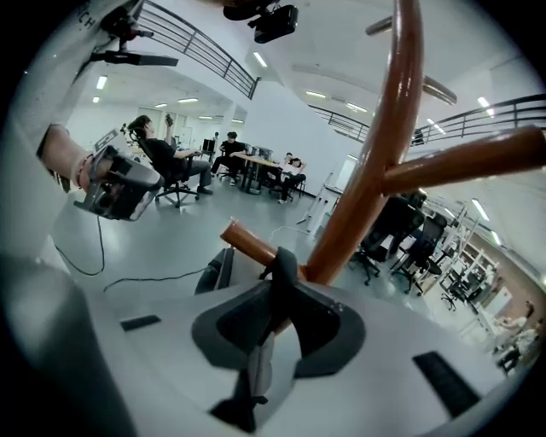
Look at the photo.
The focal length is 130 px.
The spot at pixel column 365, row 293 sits 1.20m from the camera.
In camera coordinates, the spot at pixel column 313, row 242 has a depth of 1.85m.
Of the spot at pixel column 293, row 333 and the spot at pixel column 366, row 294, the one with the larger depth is the spot at pixel column 366, row 294.
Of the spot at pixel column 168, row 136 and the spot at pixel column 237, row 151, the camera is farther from the spot at pixel column 237, row 151.
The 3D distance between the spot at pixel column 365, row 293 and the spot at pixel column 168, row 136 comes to 3.26m.
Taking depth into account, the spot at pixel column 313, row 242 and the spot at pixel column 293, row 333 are 1.29m apart.
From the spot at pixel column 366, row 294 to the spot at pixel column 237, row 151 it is 3.55m.
